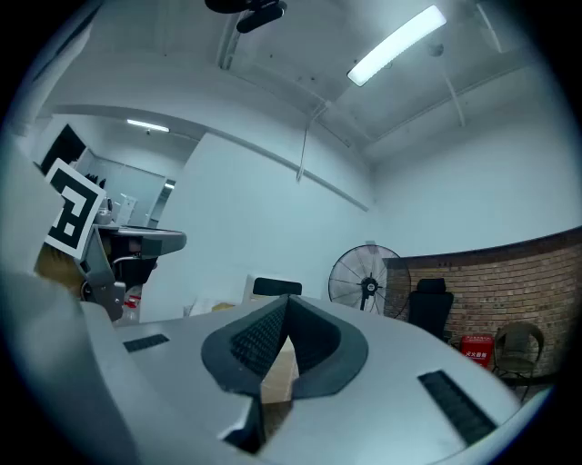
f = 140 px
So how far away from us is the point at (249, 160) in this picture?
121.6 centimetres.

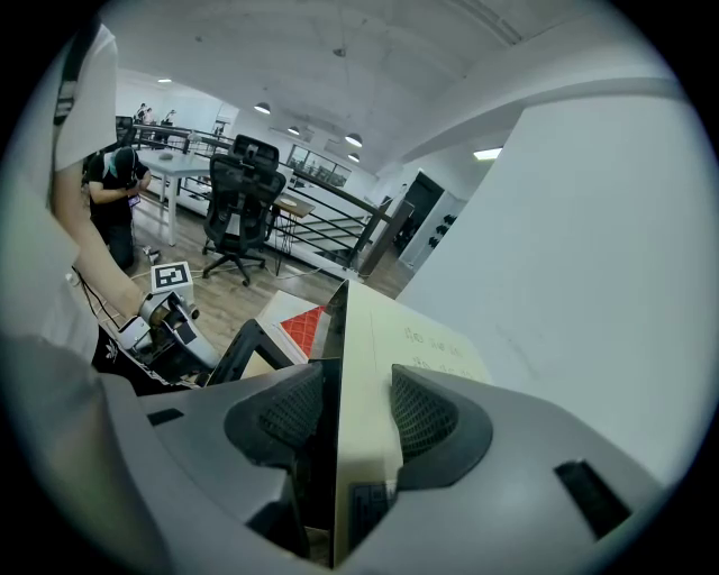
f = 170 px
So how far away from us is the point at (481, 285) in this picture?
54.0 centimetres.

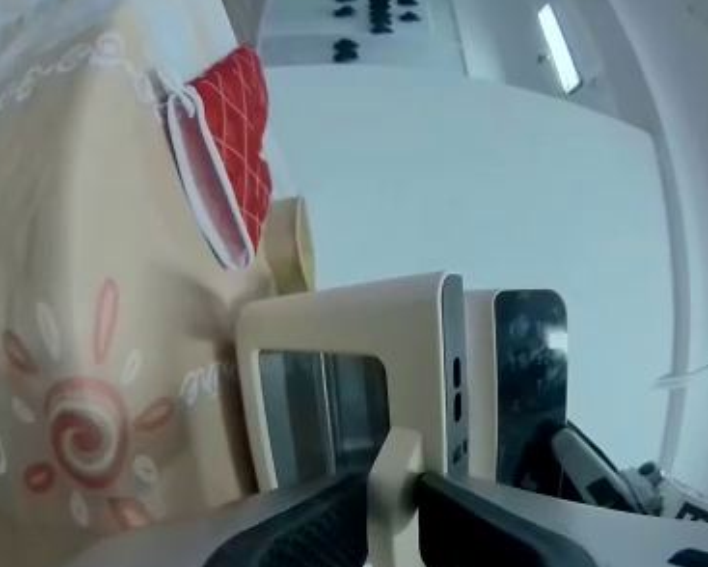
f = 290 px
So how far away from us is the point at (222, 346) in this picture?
20.4 centimetres.

